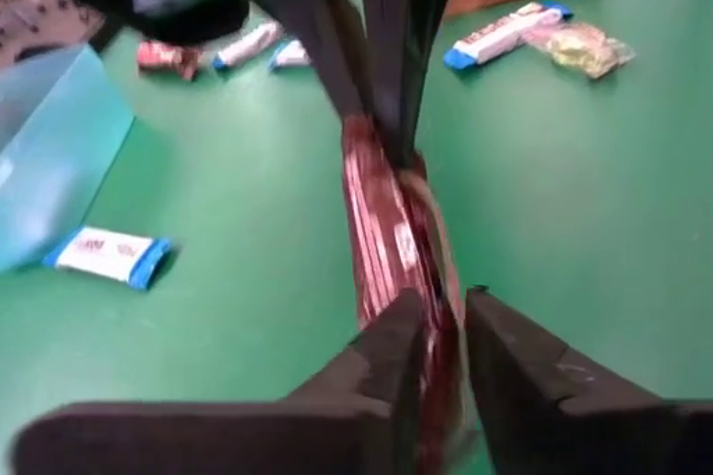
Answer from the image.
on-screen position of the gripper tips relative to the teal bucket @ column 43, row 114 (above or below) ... below
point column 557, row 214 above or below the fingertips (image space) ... above
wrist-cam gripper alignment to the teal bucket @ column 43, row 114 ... 10.2 inches left; 1.0 inches up
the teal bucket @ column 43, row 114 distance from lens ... 12.1 inches
